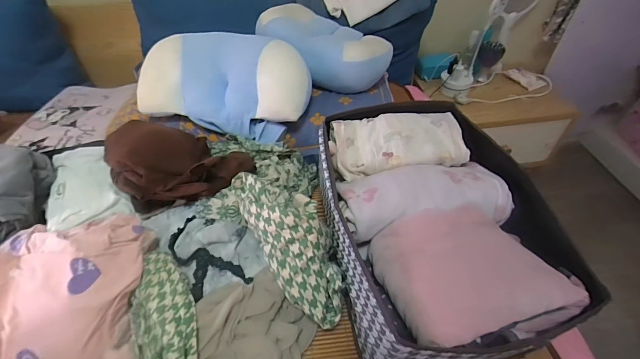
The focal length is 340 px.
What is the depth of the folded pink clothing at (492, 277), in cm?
45.9
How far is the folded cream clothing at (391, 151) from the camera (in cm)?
63.1
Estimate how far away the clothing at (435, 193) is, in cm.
54.4
